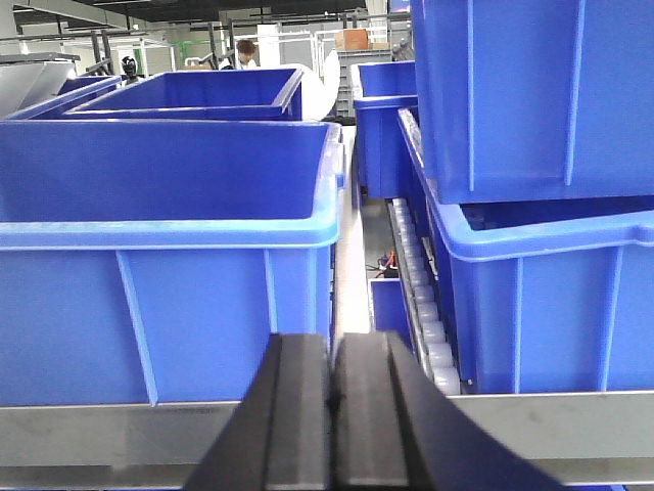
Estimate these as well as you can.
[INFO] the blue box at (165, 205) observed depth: 26.9 in.
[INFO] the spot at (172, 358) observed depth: 15.3 in.
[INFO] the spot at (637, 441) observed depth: 15.8 in.
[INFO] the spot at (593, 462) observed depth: 16.7 in.
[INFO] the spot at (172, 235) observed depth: 13.2 in.
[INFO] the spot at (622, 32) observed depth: 13.2 in.
